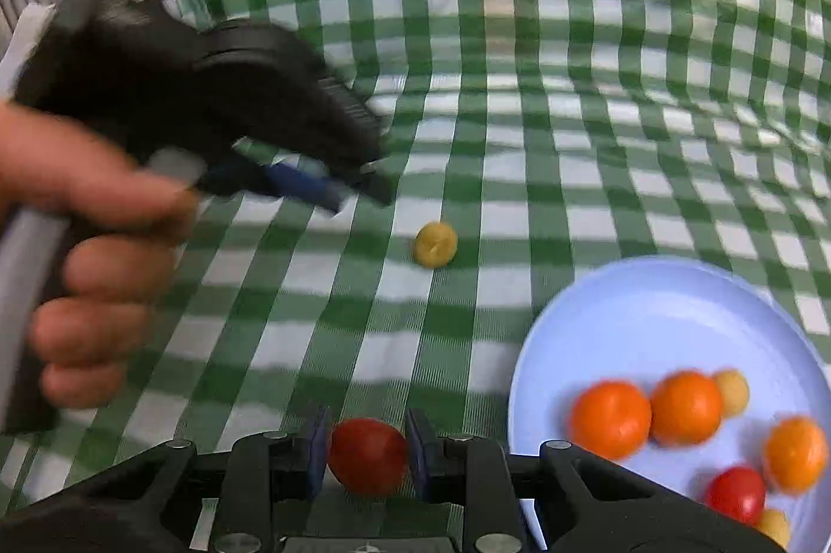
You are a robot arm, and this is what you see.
Of the two, the pale blue plate @ (x=669, y=318) and the yellow fruit @ (x=435, y=244), which is closest to the camera?
(A) the pale blue plate (B) the yellow fruit
-> (A) the pale blue plate
How far does the camera sit from the checked cloth @ (x=580, y=112)?
(A) 781 millimeters (B) 3678 millimeters (C) 360 millimeters (D) 1695 millimeters
-> (C) 360 millimeters
Let's figure out how wide the yellow fruit @ (x=435, y=244) is.
(A) 28 millimeters (B) 17 millimeters (C) 10 millimeters (D) 47 millimeters
-> (A) 28 millimeters
I'm wondering how far the checked cloth @ (x=580, y=112) is from the yellow fruit @ (x=435, y=244).
(A) 126 millimeters (B) 875 millimeters (C) 240 millimeters (D) 459 millimeters
-> (C) 240 millimeters
